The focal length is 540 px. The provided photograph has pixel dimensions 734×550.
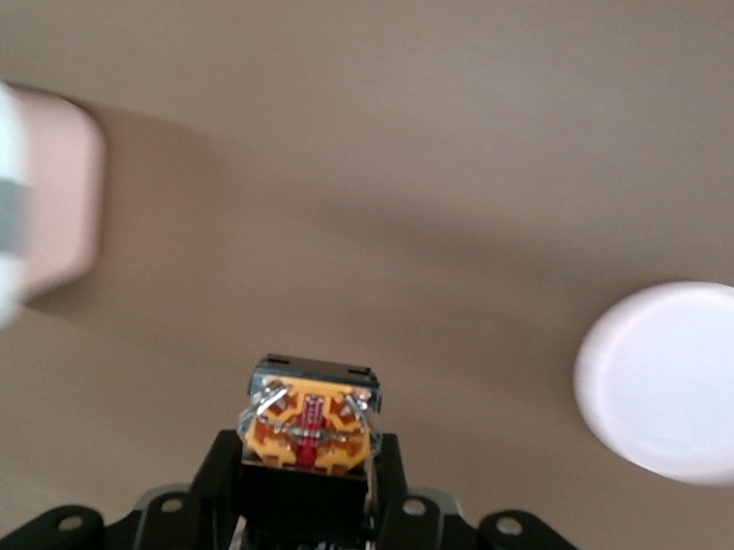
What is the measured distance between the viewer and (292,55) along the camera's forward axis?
0.514 metres

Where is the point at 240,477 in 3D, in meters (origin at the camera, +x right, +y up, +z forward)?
(-0.034, -0.054, 0.144)

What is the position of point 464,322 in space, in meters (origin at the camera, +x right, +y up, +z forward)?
(0.095, -0.047, 0.539)

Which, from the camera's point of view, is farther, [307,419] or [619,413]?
[619,413]

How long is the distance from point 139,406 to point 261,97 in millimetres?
388

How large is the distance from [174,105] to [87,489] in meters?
0.496

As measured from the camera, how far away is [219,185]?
0.558 m

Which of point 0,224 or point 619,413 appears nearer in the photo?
point 0,224

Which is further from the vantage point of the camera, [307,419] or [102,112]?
[102,112]

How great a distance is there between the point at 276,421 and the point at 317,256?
0.412 metres

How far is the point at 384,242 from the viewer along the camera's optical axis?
53.7 cm

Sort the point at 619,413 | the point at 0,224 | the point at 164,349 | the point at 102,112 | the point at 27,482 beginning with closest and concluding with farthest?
1. the point at 0,224
2. the point at 619,413
3. the point at 102,112
4. the point at 164,349
5. the point at 27,482

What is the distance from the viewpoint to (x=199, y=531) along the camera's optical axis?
11.2cm

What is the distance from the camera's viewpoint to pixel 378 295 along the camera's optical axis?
0.551 meters

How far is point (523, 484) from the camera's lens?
564 mm

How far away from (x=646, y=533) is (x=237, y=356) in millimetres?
457

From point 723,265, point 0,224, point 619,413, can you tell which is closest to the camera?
point 0,224

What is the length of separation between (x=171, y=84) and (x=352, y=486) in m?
0.514

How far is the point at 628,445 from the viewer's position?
525mm

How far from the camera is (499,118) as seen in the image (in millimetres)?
491

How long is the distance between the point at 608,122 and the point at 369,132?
21.2cm

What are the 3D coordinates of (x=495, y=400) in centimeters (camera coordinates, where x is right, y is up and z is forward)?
(12.8, -12.7, 55.1)

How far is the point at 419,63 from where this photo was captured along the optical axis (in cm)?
49.4
